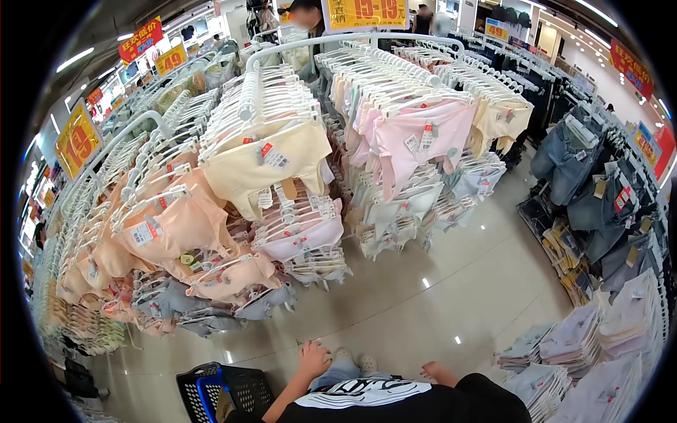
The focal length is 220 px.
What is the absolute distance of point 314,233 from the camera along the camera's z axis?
2.258 ft

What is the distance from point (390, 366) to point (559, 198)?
1.708 metres

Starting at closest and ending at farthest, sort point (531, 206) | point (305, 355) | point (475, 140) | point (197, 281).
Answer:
point (305, 355) < point (197, 281) < point (475, 140) < point (531, 206)

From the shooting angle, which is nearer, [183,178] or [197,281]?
[183,178]

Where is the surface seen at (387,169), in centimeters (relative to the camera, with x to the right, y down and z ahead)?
(8.6, -14.0, 52.3)

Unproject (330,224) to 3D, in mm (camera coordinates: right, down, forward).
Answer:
(-70, -5, 688)

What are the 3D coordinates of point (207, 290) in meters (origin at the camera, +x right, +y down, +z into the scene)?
(-0.498, 0.221, 0.604)

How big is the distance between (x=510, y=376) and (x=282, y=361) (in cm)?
128.1

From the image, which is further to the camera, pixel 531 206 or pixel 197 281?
pixel 531 206

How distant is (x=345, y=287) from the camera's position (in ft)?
4.638

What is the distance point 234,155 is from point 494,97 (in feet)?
2.369

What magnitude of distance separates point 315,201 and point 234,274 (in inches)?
14.19

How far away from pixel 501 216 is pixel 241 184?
197.0cm

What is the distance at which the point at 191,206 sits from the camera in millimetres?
343

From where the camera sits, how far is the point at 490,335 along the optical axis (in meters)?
1.177

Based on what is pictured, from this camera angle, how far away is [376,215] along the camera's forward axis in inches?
31.23

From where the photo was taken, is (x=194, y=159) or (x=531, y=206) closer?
(x=194, y=159)

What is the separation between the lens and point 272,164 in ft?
1.488

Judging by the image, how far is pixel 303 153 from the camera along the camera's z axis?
465mm

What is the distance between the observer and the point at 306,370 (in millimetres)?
436

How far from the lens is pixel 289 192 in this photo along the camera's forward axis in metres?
0.514

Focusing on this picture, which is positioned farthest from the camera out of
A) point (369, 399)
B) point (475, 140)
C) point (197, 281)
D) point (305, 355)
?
point (475, 140)

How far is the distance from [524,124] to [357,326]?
1.433 meters
